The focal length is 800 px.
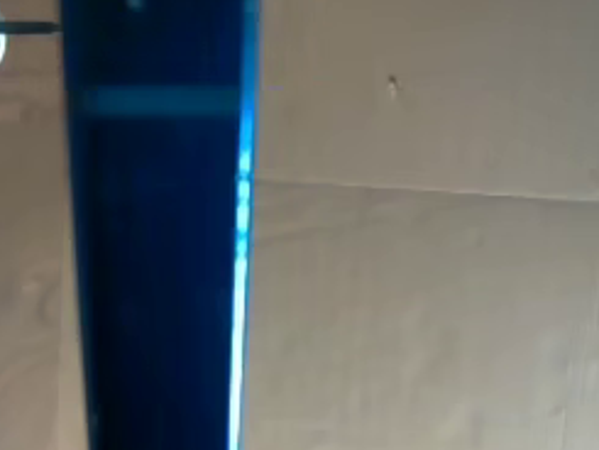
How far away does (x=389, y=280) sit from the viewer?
93.7 centimetres

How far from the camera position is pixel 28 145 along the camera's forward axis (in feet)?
2.52

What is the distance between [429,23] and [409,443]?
48.3 cm

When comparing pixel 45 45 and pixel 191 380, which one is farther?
pixel 45 45

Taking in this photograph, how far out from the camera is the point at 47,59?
2.678ft

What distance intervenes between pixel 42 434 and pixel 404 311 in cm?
45.0

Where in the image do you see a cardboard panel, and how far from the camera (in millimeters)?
[543, 184], 916 millimeters

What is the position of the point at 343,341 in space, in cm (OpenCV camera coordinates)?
(4.8, 13.6, 94.9)

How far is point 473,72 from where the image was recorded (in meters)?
0.90

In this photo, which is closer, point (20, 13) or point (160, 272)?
point (160, 272)

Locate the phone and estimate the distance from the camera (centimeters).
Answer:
(157, 145), 5.2 centimeters

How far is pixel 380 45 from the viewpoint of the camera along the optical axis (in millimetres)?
898

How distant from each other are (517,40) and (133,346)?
0.90m

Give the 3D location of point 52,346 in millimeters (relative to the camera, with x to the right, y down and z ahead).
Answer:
(-297, 146, 924)

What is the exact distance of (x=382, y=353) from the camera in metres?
0.95

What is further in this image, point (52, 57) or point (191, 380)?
point (52, 57)

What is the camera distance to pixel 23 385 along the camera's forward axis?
81.8 cm

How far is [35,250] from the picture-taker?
2.704 feet

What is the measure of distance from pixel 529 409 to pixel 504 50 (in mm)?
405
